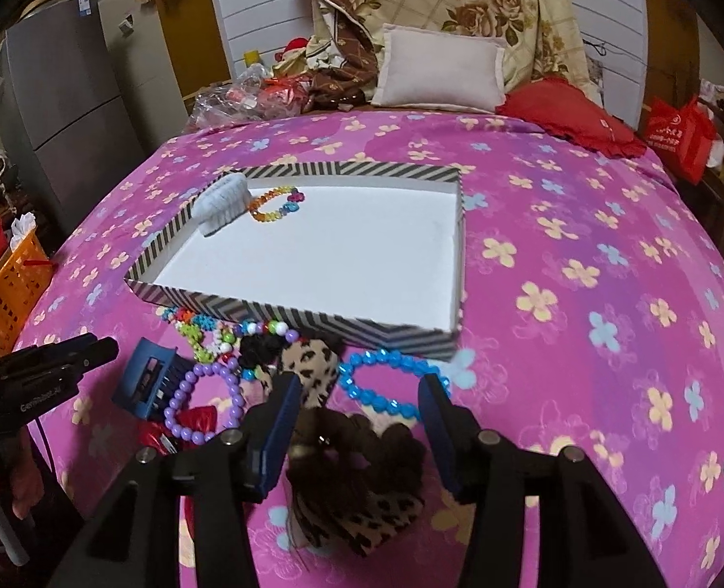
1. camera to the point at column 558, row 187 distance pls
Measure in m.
0.344 m
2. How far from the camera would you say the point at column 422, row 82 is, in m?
0.711 m
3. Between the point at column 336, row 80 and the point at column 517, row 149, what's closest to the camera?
the point at column 517, row 149
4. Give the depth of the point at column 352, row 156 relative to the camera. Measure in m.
0.421 m
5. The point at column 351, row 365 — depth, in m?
0.196 m
